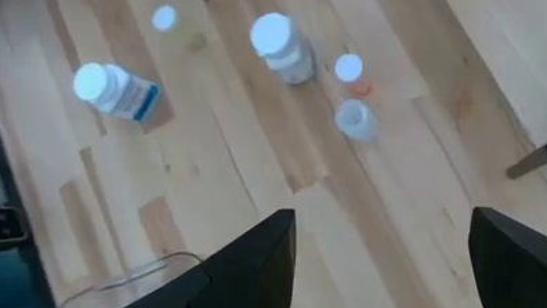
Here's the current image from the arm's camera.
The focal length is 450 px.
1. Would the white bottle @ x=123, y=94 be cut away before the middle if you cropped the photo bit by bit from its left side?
yes
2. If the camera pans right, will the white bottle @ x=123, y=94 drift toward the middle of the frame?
no
